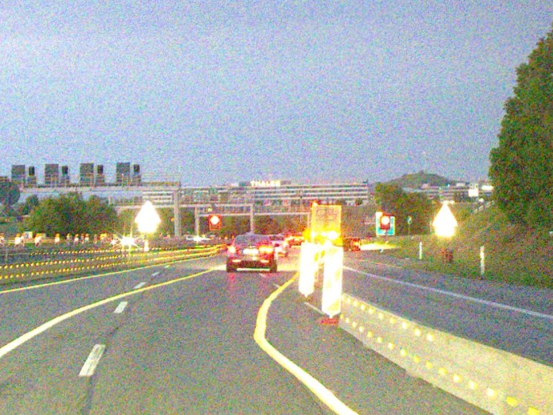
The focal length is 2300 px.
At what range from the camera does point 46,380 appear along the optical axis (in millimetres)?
22597

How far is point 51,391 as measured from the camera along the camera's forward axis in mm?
20894

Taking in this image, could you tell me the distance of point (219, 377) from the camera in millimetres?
23436

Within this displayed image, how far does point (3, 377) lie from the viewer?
74.9ft

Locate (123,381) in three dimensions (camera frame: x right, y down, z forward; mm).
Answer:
(-1510, 1704, 22682)

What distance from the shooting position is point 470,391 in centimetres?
2113

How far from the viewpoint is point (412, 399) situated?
20.8 m

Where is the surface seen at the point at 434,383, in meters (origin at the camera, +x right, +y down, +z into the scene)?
(1.55, 1.71, 22.61)

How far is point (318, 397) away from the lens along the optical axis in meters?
20.8

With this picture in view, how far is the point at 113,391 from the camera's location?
2102 cm

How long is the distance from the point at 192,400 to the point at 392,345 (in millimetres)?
8965

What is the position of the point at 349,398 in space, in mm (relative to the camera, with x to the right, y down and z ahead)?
(659, 1708, 20775)

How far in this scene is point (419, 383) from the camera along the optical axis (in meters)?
22.6
